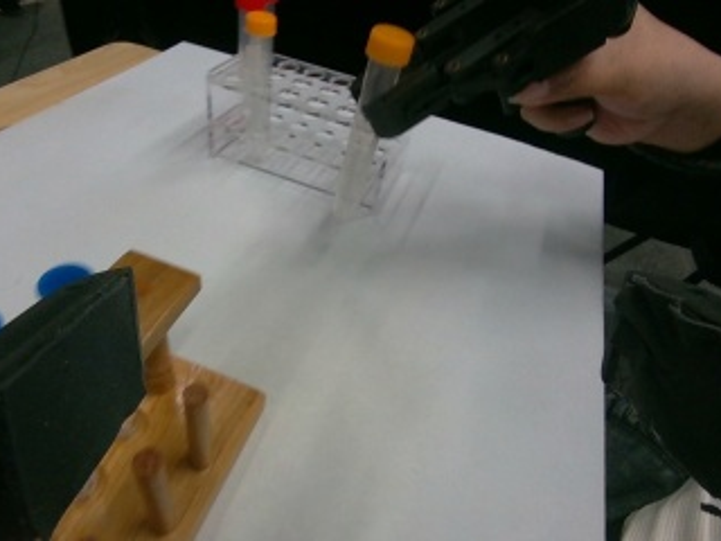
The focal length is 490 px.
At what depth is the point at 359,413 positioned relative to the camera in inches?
10.44

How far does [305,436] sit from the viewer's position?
25.0cm

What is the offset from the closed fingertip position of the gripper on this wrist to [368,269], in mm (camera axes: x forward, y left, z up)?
(235, -3, 8)

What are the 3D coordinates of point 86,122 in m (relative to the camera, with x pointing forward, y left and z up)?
(0.423, 0.247, 0.133)

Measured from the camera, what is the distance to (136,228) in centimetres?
33.6

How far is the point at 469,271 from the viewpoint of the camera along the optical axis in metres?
0.365

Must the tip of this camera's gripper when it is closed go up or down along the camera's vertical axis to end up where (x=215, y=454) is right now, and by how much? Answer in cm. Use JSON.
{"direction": "down", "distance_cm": 7.7}

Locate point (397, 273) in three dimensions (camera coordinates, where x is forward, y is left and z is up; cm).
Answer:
(35.0, -2.6, -0.2)

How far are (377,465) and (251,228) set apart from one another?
193mm

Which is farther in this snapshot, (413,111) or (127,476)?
(413,111)

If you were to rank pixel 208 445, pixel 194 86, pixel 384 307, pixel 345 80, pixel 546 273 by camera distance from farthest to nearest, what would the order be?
pixel 194 86 → pixel 345 80 → pixel 546 273 → pixel 384 307 → pixel 208 445

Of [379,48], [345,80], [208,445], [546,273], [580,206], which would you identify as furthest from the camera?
[580,206]

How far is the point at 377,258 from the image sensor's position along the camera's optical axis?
359mm

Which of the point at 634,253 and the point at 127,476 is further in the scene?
the point at 634,253

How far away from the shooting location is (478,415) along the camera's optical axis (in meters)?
0.277

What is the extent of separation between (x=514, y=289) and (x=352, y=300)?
12.1 centimetres

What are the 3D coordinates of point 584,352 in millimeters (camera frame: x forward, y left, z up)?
(326, -144, -53)

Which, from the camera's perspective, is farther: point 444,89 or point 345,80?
point 345,80

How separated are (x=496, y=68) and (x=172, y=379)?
0.697 feet

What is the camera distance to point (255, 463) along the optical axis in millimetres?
235

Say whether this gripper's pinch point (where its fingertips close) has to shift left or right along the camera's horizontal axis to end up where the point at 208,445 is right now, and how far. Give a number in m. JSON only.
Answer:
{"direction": "left", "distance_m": 0.066}

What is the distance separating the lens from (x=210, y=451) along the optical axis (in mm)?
220

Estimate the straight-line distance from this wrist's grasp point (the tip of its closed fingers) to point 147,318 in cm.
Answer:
10.8

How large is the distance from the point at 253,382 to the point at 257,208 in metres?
0.156

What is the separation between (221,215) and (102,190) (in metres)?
0.094

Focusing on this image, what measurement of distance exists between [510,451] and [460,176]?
26.8 centimetres

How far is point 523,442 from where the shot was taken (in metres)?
0.270
